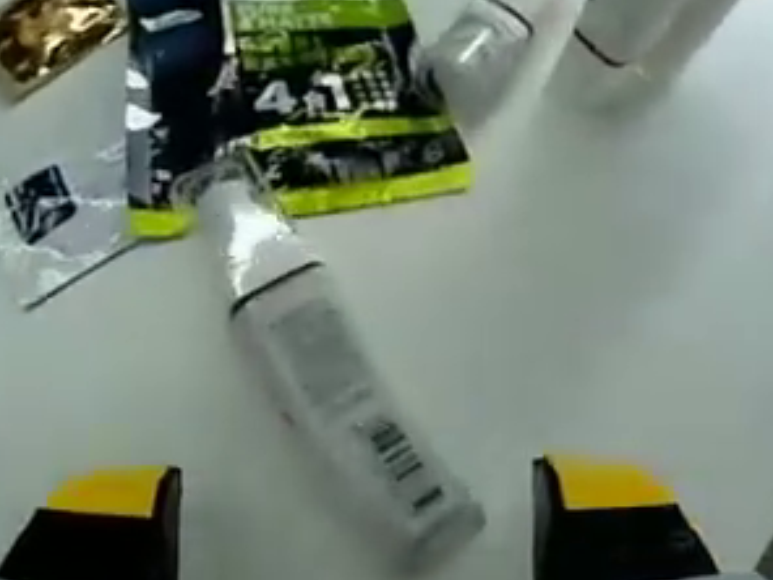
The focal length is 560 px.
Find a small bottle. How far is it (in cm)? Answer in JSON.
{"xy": [296, 333], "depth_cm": 13.3}
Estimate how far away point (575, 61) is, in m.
0.200
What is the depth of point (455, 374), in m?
0.162
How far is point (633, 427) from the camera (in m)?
0.160
